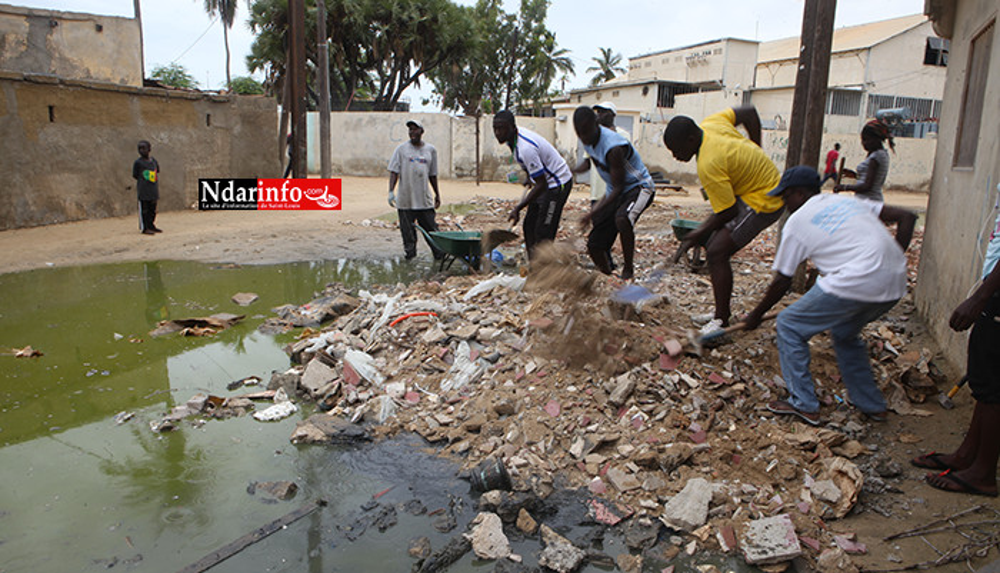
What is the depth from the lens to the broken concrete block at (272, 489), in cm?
315.4
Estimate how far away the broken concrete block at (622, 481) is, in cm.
311.3
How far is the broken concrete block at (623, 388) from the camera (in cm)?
364.5
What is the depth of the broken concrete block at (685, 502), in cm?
287.9
